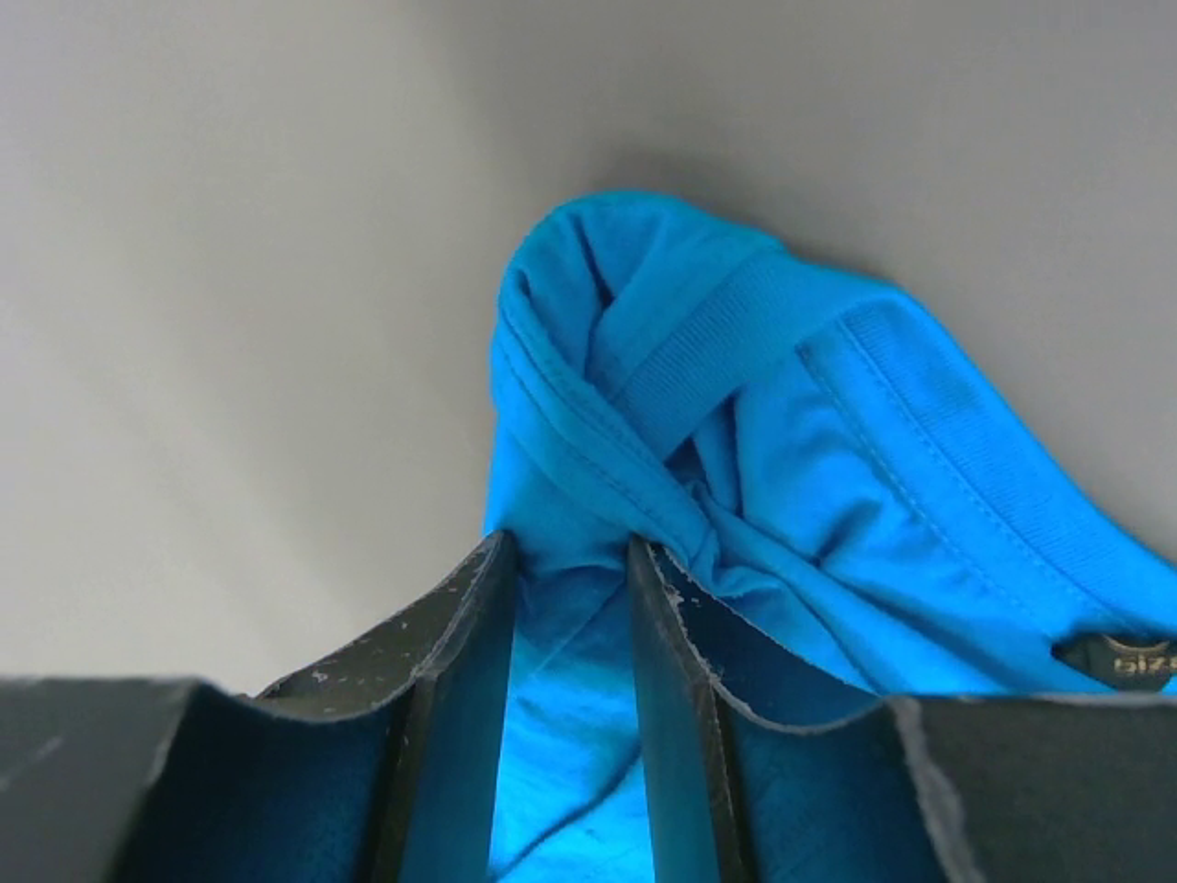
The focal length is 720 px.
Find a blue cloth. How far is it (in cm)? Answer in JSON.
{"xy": [745, 405], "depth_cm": 13.1}
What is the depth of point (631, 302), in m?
0.128
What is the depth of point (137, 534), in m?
0.215
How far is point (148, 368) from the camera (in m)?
0.189
